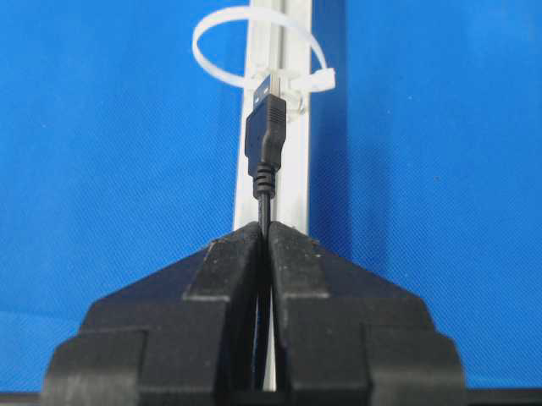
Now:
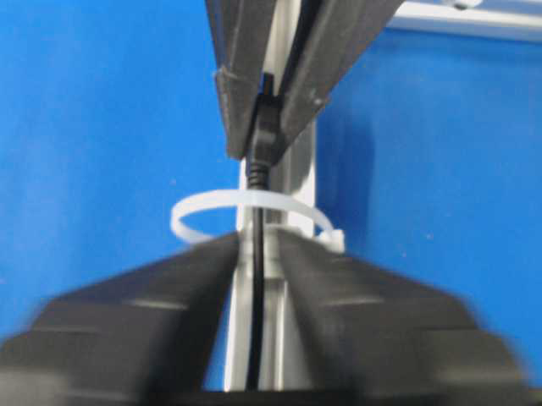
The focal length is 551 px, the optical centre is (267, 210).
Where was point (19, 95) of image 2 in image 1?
out of view
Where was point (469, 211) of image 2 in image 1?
[445, 79]
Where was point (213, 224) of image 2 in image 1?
[224, 87]
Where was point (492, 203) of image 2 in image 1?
[466, 73]
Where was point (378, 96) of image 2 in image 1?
out of view
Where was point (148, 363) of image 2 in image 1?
on the gripper
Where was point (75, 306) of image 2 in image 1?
on the gripper
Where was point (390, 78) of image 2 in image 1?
out of view
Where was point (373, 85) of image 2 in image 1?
out of view
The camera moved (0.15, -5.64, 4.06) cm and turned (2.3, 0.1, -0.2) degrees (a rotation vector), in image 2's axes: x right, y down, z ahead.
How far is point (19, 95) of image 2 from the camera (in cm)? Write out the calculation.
Same point in image 1: out of view, so can't triangulate
Depth ~ 26.0 cm
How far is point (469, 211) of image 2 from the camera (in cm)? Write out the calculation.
Same point in image 1: (445, 79)
Lens distortion: small
Without the rotation = (445, 79) rotated by (-2.3, -0.1, 0.2) degrees = (443, 103)
Parallax in y = 103 - 211 = -108 px
Pixels from centre = 103 - 210 = -107 px
Depth = (focal length * move down - pixels from centre * move ahead) / parallax = (551 * (-5.64) - (-107) * 4.06) / (-108) = (-3107.64 - (-434.42)) / (-108) = -2673.22 / (-108) = 24.8 cm
